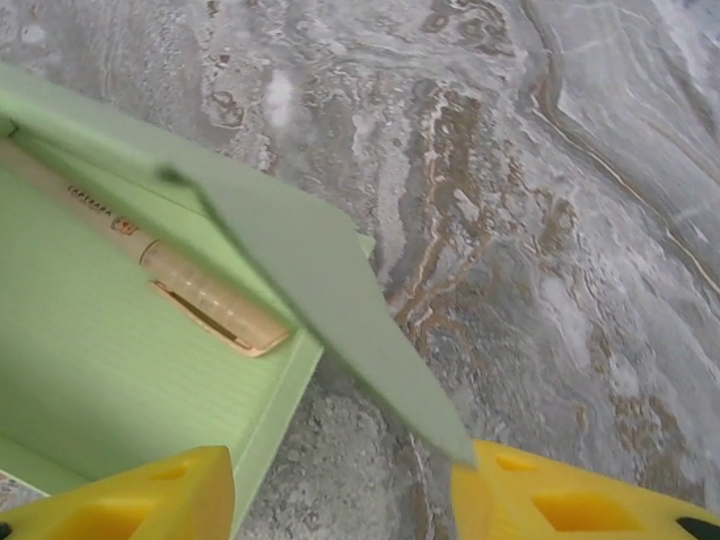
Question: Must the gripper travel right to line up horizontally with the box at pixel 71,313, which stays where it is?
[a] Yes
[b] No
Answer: b

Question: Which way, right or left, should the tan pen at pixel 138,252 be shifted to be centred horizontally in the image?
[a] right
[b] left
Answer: a

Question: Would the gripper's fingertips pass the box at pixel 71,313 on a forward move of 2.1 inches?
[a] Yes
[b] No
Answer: b

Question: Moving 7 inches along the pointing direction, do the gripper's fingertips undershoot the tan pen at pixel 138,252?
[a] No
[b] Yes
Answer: a

